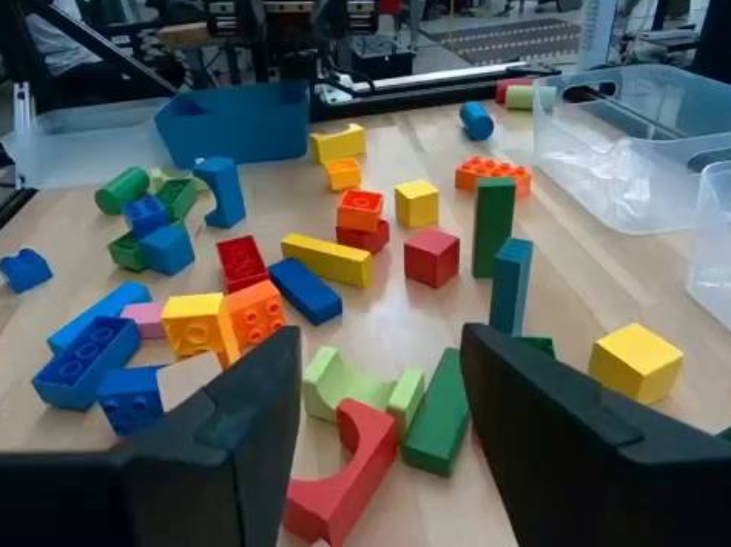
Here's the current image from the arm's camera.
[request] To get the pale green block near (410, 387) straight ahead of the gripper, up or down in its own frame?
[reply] Down
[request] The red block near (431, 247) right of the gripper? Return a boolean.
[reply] True
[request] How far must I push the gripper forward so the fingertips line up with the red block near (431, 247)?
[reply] 25.0 centimetres
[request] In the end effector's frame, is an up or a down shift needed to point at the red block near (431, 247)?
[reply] Down
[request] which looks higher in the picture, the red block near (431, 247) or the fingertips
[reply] The red block near (431, 247)
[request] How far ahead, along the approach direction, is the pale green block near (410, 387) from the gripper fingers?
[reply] 12.3 centimetres
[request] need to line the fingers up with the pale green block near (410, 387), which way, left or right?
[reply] Right
